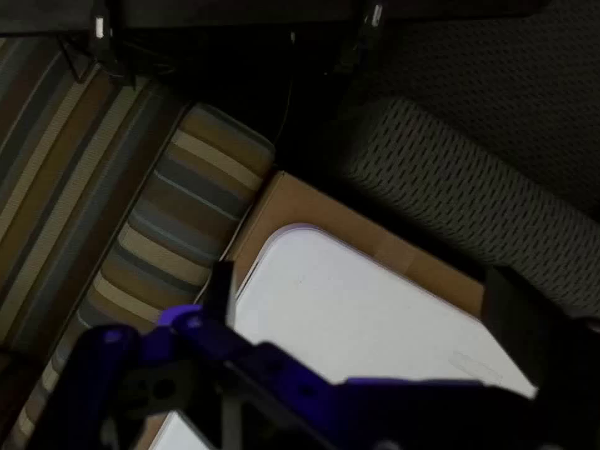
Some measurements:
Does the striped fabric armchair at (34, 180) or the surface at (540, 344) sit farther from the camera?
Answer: The striped fabric armchair at (34, 180)
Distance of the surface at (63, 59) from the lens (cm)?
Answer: 69.1 cm
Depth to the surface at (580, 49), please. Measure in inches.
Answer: 31.6 in
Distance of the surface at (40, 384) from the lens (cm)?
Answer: 57.8 cm
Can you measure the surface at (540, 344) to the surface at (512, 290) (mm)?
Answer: 19 mm
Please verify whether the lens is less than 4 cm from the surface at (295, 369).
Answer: No
